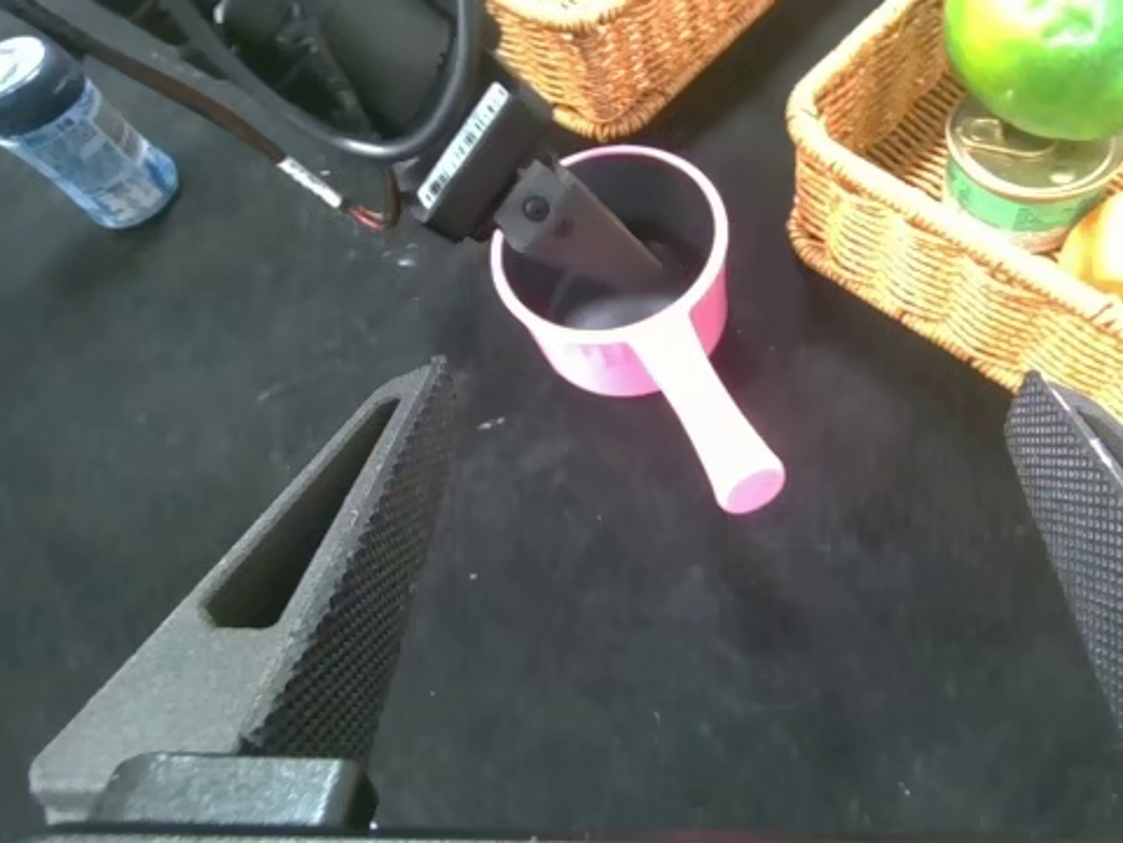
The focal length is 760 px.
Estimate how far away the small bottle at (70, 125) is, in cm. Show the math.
True span ≈ 4.6 cm
Opposite edges: (38, 168), (98, 90)
Span in pixels = √((98 - 38)² + (168 - 90)²) = 98 px
Depth = focal length × true span / span in pixels = 760 × 4.6 / 98 = 35.7 cm
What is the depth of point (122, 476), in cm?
32.6
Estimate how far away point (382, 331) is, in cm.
34.0
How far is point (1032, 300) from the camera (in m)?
0.247
